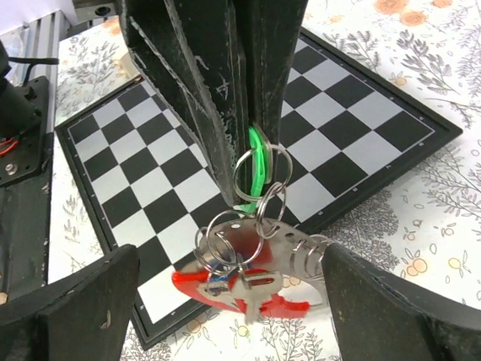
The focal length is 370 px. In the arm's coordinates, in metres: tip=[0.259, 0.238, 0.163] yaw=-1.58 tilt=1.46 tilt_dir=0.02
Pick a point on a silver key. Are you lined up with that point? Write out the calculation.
Silver key: pixel (254, 288)
Where the gripper would land if lowered vertically: (236, 261)
Error right in the picture ≈ 0.003 m
Error up in the picture ≈ -0.004 m
Picture right, in the arm's axes = (cos(yaw), sin(yaw)) = (cos(-1.58), sin(-1.58)) = (-0.009, -1.000)
Picture up, in the arm's axes = (-sin(yaw), cos(yaw)) = (1.000, -0.009)
Move = error right × picture right + error up × picture up = 0.003 × (-0.009, -1.000) + (-0.004) × (1.000, -0.009) = (-0.004, -0.003) m
Target = tip + move = (0.259, 0.238) + (-0.004, -0.003) = (0.255, 0.235) m
Length of the move = √((-0.004)² + (-0.003)²) = 0.005 m
Lined up (within 0.02 m)? 0.005 < 0.02, so yes
